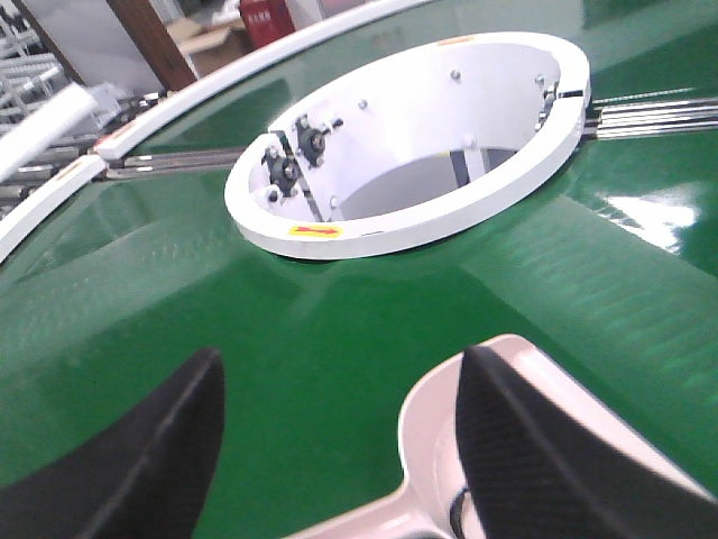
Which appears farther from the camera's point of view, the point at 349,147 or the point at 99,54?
the point at 99,54

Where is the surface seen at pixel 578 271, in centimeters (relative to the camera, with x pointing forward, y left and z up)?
(55.2, -23.2, -2.6)

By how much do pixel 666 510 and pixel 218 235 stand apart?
829 mm

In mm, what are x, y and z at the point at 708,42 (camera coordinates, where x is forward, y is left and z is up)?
(843, -552, 307)

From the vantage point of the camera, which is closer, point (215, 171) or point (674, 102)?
point (674, 102)

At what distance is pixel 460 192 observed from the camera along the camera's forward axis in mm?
659

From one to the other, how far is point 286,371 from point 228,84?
3.864 ft

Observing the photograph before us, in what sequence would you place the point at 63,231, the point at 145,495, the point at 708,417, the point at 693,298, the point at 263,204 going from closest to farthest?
the point at 145,495
the point at 708,417
the point at 693,298
the point at 263,204
the point at 63,231

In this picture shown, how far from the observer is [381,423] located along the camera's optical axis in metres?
0.487

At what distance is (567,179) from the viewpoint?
2.224 ft

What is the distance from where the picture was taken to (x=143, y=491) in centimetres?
8.0

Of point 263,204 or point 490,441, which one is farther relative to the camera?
point 263,204

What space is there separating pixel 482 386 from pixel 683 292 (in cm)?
46.7

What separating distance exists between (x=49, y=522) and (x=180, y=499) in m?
0.030

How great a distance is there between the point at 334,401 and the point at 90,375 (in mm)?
340

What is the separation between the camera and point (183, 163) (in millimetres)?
1186

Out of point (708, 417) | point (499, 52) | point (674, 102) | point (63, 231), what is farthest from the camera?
point (63, 231)

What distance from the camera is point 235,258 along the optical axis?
0.790 meters

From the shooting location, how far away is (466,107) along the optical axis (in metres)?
1.126

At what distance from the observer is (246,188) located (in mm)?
877

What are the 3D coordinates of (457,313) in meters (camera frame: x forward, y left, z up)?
(0.561, -0.114, -0.070)

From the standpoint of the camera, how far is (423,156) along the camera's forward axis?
3.889ft

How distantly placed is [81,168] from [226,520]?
103.2cm
